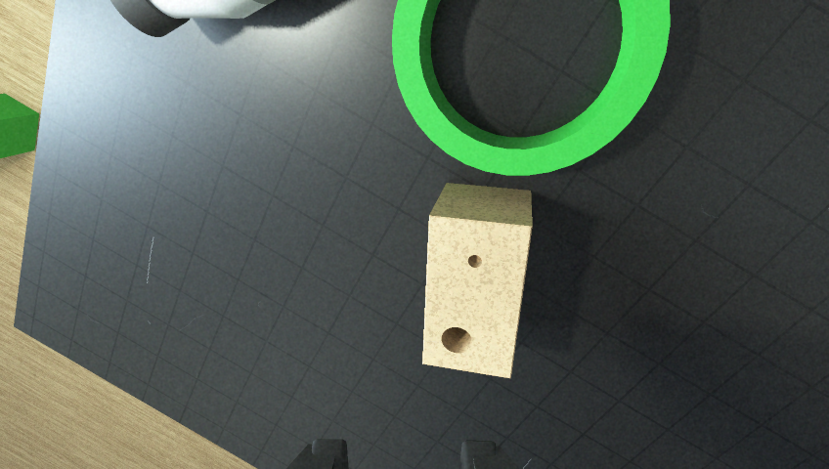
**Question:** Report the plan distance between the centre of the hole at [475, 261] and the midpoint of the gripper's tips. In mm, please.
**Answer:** 12 mm

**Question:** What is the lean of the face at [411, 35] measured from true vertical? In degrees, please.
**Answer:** 90 degrees

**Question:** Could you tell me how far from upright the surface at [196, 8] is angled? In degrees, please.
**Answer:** 29 degrees

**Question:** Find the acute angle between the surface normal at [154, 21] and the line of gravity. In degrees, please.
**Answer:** 57 degrees

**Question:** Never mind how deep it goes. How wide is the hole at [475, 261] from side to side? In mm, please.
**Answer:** 6 mm

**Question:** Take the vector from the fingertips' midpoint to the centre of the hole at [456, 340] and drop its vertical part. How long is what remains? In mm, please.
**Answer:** 29 mm

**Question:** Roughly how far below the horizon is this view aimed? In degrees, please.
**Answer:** 64 degrees

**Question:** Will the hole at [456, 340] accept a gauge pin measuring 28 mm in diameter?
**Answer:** No

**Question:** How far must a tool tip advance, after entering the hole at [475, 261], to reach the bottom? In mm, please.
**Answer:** 5 mm

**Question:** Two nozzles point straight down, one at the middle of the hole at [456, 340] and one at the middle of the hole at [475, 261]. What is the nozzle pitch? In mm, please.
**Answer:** 39 mm

